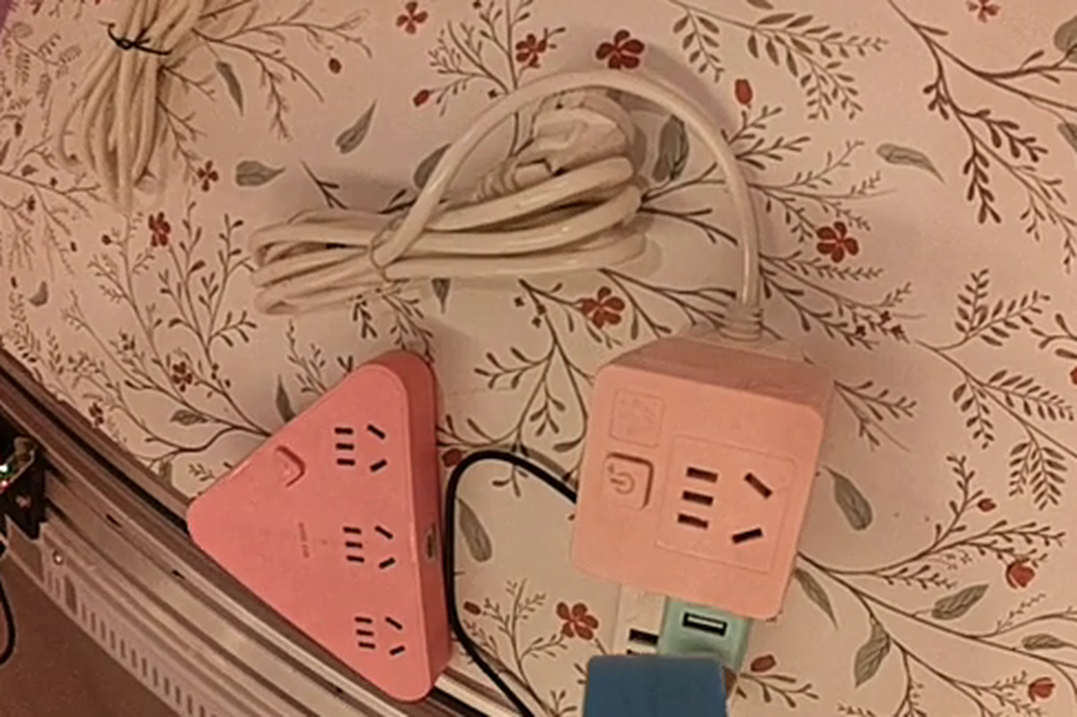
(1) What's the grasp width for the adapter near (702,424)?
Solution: About 58 mm.
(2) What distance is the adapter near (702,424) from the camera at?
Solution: About 184 mm.
